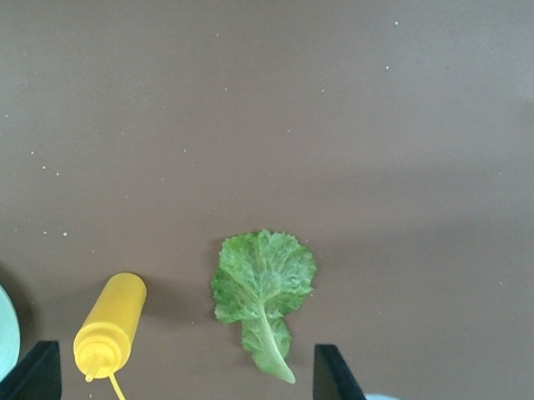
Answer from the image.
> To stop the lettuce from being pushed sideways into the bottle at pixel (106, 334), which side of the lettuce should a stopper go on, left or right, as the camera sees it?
Left
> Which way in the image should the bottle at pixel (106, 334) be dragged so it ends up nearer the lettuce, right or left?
Right
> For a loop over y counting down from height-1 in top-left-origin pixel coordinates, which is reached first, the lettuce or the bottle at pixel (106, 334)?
The bottle
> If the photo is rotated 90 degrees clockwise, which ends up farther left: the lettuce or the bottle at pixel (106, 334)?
The bottle
